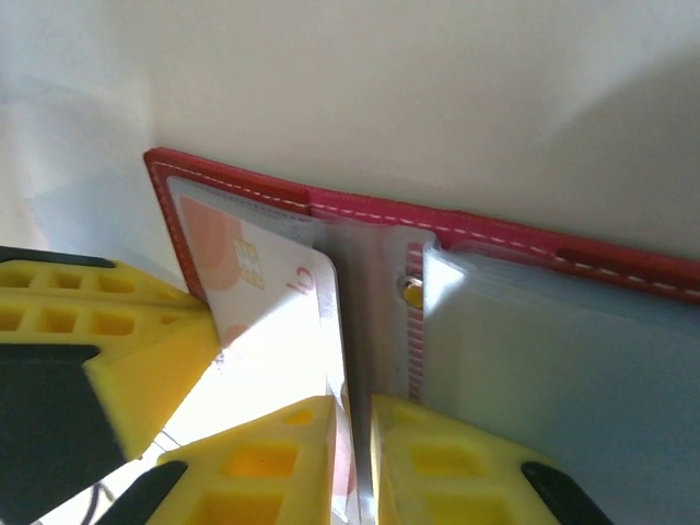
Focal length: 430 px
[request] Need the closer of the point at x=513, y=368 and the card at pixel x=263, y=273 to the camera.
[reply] The point at x=513, y=368.
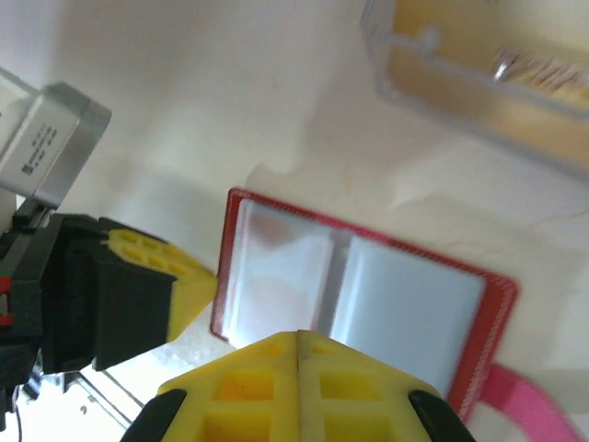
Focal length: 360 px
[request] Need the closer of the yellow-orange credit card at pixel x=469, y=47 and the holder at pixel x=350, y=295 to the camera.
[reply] The yellow-orange credit card.
